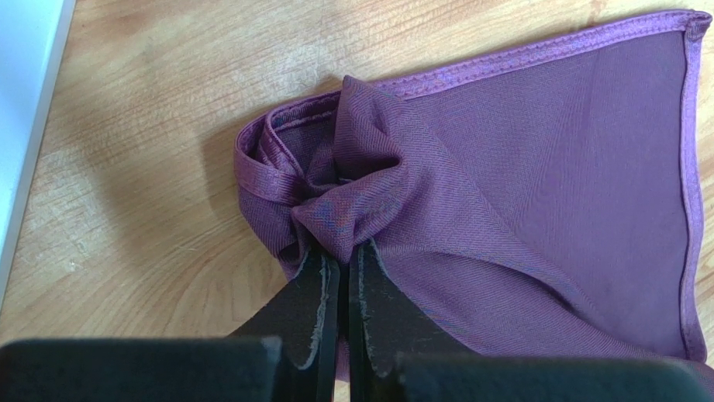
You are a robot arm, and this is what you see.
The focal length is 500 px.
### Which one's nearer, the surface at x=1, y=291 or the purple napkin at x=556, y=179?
the surface at x=1, y=291

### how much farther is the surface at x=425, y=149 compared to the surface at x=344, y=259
4.0 cm

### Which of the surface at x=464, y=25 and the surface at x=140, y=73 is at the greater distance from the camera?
the surface at x=464, y=25

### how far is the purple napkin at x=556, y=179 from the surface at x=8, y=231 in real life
17.6 cm

